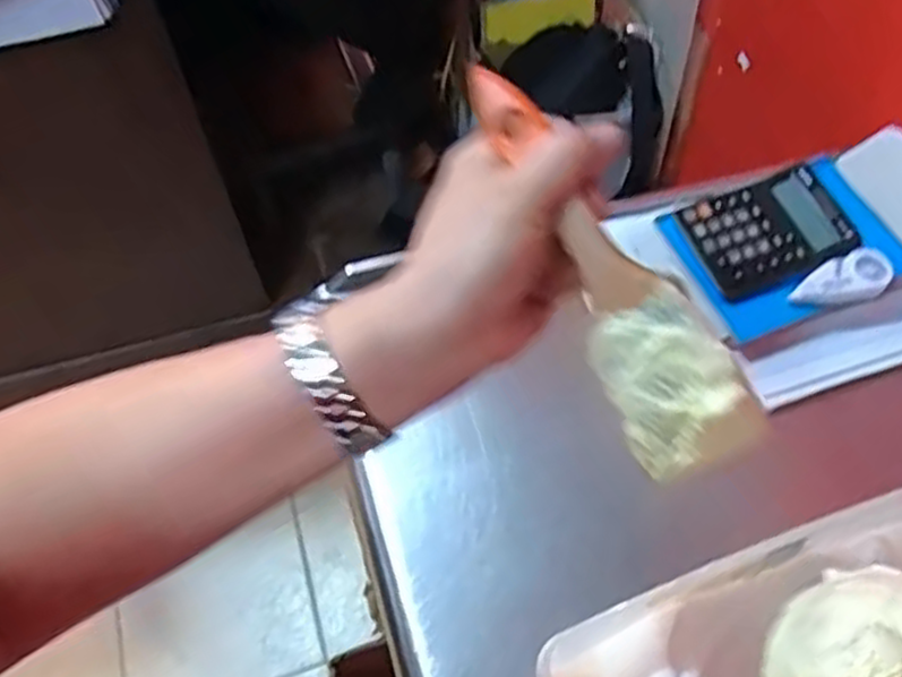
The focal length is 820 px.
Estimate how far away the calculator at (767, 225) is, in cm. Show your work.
Endpoints: (702, 261), (833, 199)
Real size: about 13.0 cm
Apparent size = sqrt((833 - 702)^2 + (261 - 199)^2) = 145 px
Depth = focal length * real size / apparent size = 820 * 13.0 / 145 = 73.5 cm
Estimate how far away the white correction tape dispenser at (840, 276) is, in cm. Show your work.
Endpoints: (790, 302), (890, 261)
Real size: about 9.3 cm
Apparent size = sqrt((890 - 790)^2 + (302 - 261)^2) = 108 px
Depth = focal length * real size / apparent size = 820 * 9.3 / 108 = 70.6 cm
